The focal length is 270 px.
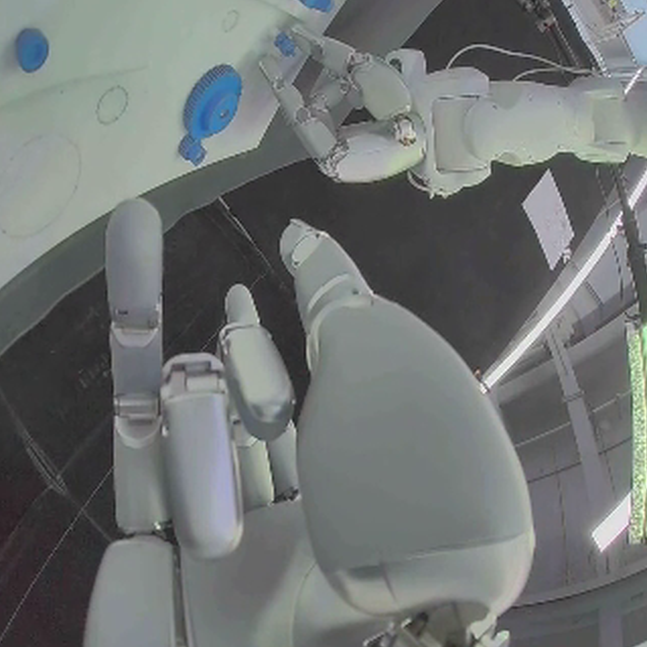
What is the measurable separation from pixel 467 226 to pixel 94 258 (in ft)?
3.521

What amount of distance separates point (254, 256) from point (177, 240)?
272mm

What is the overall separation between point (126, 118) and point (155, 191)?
0.343 feet

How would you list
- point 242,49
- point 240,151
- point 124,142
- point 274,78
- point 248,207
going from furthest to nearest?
point 248,207, point 240,151, point 274,78, point 242,49, point 124,142

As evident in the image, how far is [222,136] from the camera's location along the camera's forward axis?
0.907 feet

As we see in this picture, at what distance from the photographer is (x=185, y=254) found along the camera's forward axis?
2.622 ft

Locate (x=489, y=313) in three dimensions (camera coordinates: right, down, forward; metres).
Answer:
(0.694, -0.039, 1.020)

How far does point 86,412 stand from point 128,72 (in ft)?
2.212

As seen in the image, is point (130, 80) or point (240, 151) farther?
point (240, 151)

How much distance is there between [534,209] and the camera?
0.940 m

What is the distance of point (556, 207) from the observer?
3.035 ft

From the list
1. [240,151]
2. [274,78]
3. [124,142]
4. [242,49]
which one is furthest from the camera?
[240,151]

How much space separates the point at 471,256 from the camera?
3.132 feet

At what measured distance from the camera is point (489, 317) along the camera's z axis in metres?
1.025

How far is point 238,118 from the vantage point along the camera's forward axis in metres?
0.276

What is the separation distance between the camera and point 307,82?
13.50 inches

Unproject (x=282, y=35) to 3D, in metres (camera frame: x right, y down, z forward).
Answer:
(-0.037, -0.218, 0.203)

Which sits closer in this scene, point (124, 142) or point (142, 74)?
point (142, 74)

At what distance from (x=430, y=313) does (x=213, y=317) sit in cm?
78.1

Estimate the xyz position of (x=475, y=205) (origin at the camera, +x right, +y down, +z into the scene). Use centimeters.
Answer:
(57.4, -36.0, 90.8)

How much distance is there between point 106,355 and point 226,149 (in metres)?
0.575

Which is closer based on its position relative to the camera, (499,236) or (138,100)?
(138,100)

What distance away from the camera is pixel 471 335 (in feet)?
3.418
